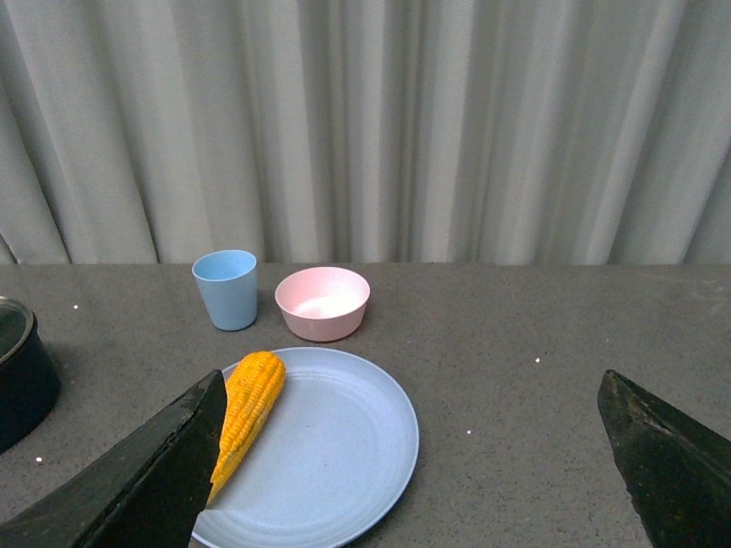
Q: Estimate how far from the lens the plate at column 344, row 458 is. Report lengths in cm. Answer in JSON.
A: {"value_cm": 40.3}
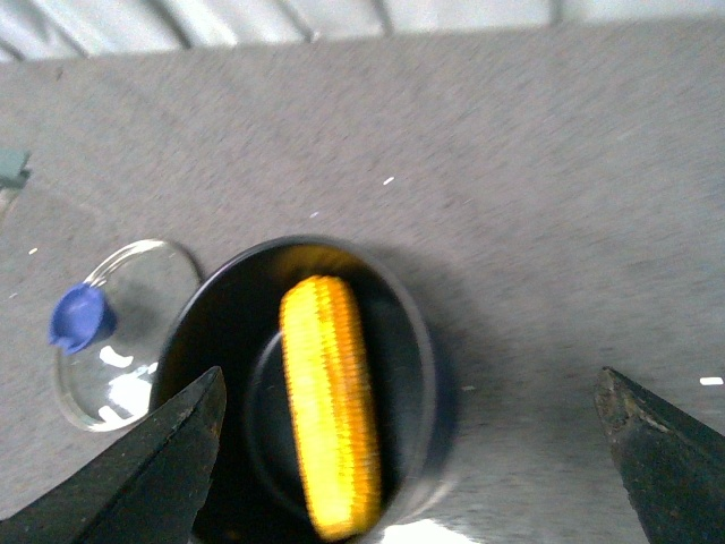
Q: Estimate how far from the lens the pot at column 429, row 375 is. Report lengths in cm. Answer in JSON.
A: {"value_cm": 20.5}
